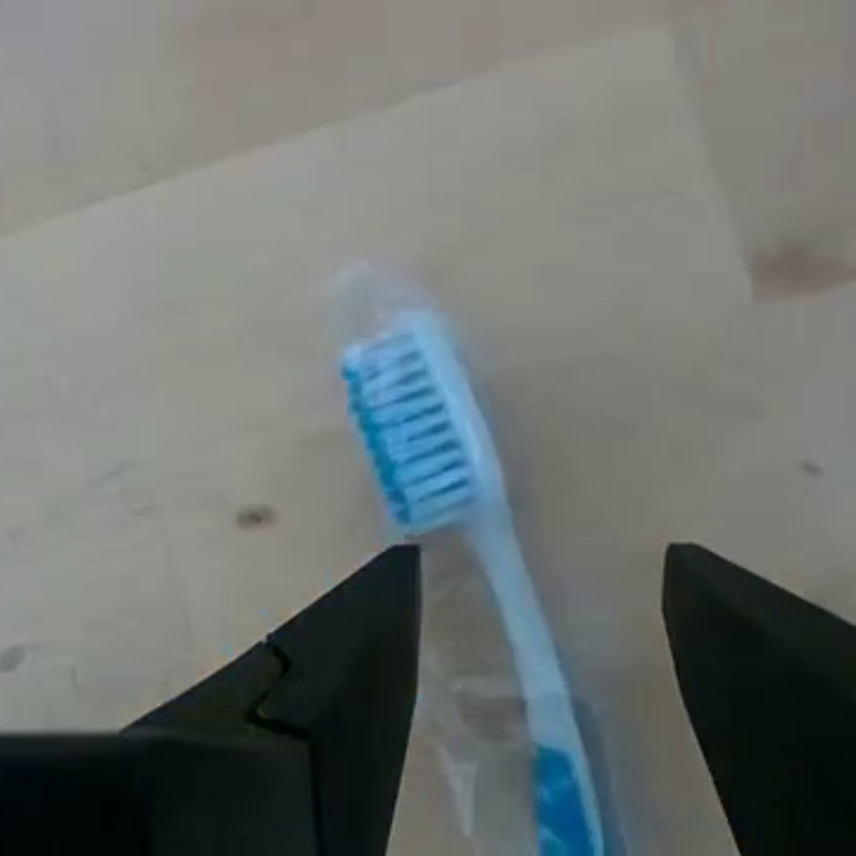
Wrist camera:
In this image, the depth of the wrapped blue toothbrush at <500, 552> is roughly 11.6 centimetres.
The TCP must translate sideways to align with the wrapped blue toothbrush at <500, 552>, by 0.5 centimetres to the left.
